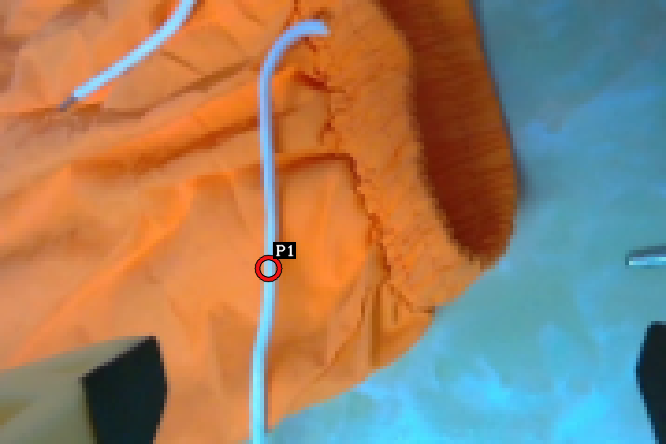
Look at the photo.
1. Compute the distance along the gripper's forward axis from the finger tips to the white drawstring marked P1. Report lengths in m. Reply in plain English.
It's 0.097m.
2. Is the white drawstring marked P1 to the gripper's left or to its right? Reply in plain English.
Should be left.
